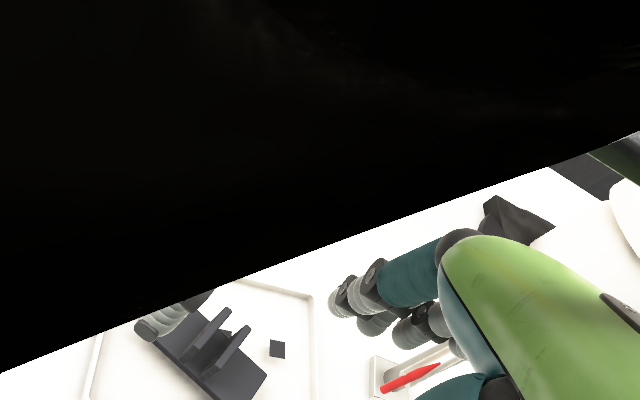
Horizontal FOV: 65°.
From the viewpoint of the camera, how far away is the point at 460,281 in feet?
0.386

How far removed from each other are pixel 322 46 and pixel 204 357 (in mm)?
456

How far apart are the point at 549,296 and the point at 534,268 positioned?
1.2 cm

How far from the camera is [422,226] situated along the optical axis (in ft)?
2.632

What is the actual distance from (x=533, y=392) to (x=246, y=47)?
7.6cm

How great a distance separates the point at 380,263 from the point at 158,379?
341 mm

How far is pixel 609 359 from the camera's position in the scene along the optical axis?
0.080m

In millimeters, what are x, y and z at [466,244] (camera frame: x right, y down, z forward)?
(38, 12, 129)

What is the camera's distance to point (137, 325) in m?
0.186

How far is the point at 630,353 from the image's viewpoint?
0.082m

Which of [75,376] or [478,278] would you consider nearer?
[478,278]

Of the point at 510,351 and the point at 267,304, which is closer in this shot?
the point at 510,351

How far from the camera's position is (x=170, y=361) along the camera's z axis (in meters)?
0.459

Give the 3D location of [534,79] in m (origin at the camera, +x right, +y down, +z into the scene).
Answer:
(0.012, -0.006, 0.027)

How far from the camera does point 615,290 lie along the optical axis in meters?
0.729

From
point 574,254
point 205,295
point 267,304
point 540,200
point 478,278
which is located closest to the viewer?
point 478,278

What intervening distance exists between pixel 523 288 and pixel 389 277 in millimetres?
66

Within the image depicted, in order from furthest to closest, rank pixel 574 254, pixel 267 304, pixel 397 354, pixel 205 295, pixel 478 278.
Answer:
pixel 574 254 → pixel 397 354 → pixel 267 304 → pixel 205 295 → pixel 478 278

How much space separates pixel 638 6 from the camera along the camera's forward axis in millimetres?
19

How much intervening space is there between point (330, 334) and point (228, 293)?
13.4cm

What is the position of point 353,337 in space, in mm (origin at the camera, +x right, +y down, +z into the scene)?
(40, 165, 599)

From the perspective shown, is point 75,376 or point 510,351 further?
point 75,376

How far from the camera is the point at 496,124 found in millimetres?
30
